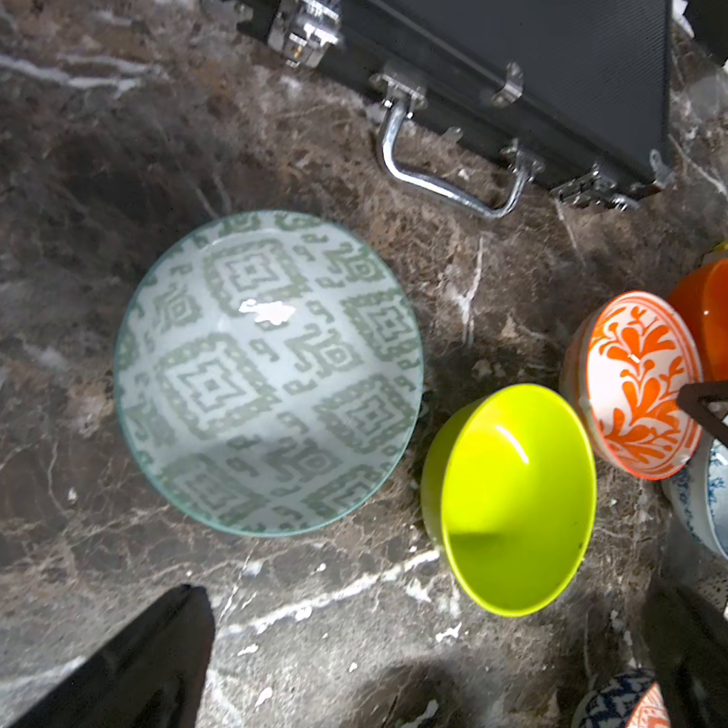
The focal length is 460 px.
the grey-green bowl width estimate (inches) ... 4.5
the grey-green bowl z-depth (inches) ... 8.5
